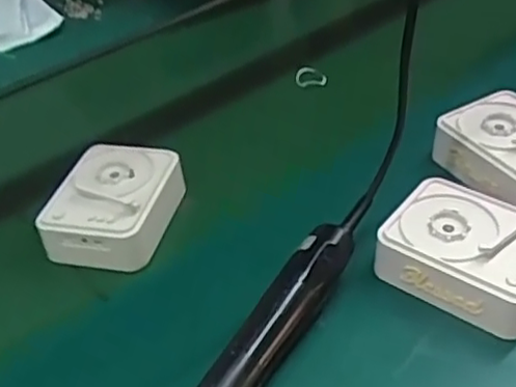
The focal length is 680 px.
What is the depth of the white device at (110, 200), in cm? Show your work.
Edges: (42, 208), (177, 208)
Actual size ≈ 12.6 cm
Size in the image = 177 - 42 = 135 px
Depth = focal length × actual size / size in the image = 680 × 12.6 / 135 = 63.5 cm
